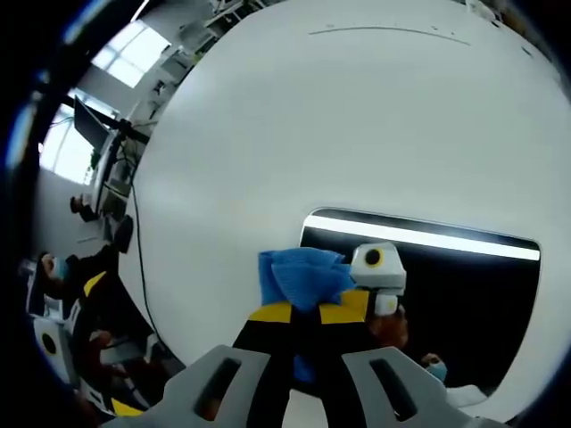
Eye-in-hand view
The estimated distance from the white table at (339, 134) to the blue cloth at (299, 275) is 13 cm.
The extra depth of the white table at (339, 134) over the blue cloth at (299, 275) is 6 cm.
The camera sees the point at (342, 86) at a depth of 17 cm.
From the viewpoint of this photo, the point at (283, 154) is 17 cm away.
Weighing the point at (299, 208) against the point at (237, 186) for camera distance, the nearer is the point at (299, 208).
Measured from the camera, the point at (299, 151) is 17 cm away.
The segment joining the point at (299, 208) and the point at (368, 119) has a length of 10 cm.
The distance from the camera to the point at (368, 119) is 15 cm.
